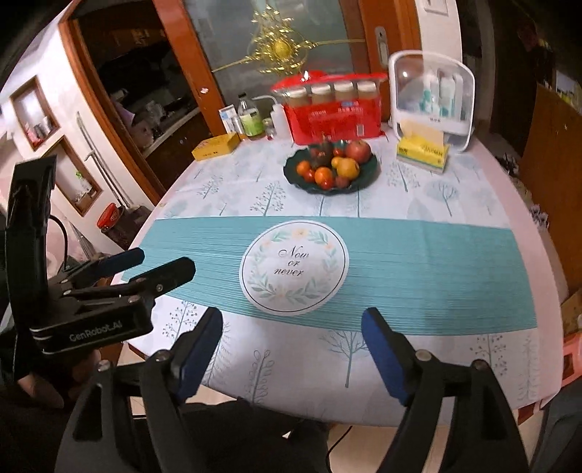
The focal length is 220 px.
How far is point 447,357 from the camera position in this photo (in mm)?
238

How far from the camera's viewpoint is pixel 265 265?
41.6cm

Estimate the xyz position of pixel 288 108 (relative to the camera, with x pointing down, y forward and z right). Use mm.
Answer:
(-416, 556, -10)

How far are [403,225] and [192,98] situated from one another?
2.379m

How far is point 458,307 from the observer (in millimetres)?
275

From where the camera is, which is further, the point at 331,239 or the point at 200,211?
the point at 200,211

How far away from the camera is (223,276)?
0.423 metres

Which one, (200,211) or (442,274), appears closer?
(442,274)

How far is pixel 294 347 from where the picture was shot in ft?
1.022

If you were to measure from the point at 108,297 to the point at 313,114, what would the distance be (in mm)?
647

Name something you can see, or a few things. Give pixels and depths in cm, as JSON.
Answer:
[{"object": "yellow pear-like fruit", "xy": [348, 168], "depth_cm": 47.1}, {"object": "red apple", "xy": [358, 151], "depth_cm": 49.2}]

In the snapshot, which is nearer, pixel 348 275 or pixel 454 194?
pixel 348 275

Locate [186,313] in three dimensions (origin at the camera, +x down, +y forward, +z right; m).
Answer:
(0.124, 0.390, -0.208)

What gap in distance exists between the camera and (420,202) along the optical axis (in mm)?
418

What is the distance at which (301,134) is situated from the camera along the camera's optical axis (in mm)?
624

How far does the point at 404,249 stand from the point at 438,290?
99mm

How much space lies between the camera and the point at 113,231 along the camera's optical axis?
117.7cm

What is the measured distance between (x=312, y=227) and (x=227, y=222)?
0.692 feet
